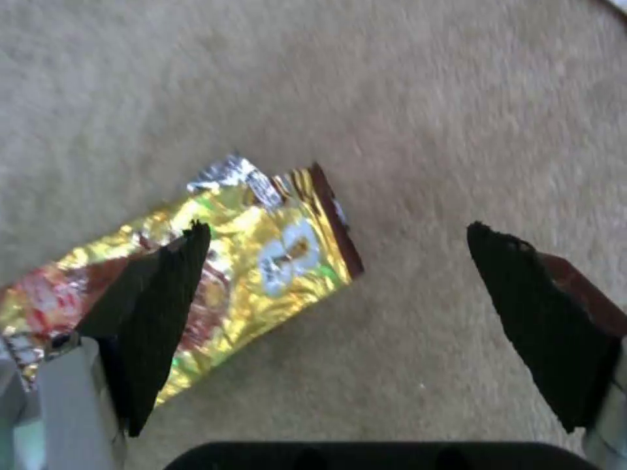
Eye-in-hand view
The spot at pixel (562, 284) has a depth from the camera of 0.082m.
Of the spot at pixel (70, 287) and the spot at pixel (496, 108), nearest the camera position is the spot at pixel (70, 287).
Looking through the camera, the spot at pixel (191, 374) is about 0.147m away.
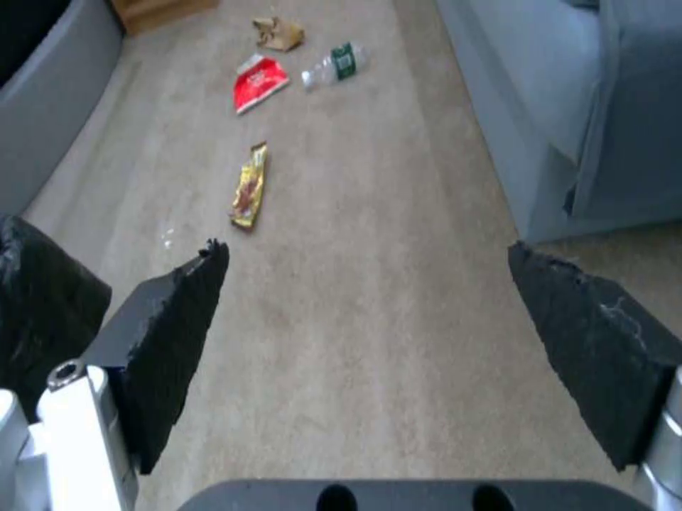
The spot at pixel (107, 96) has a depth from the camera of 1.237m.
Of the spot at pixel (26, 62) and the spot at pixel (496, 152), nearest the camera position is the spot at pixel (496, 152).
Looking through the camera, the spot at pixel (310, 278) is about 0.655m away.
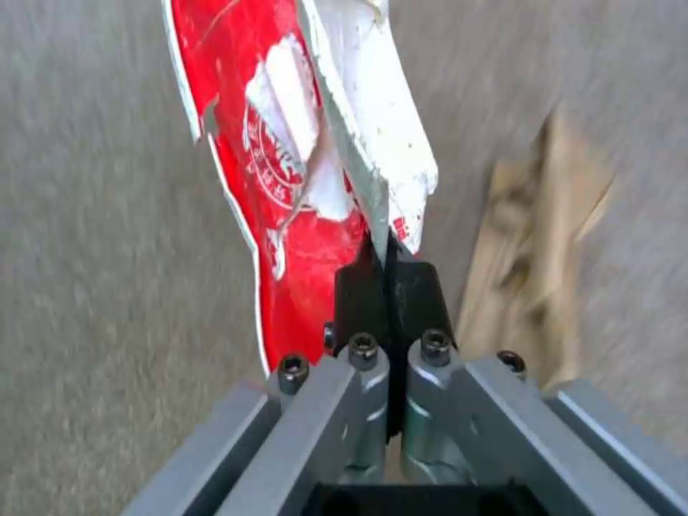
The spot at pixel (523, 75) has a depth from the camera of 0.288m.
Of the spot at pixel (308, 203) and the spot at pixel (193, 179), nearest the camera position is the spot at pixel (308, 203).
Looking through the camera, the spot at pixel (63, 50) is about 0.230m away.
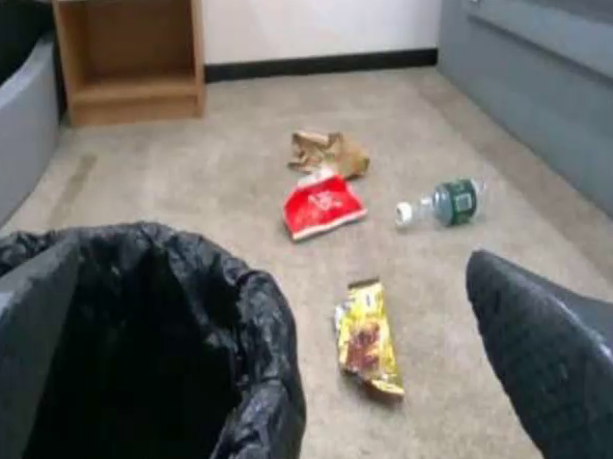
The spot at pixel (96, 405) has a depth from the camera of 0.391m.
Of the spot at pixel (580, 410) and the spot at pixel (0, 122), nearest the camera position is the spot at pixel (580, 410).
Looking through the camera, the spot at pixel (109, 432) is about 0.403m away.
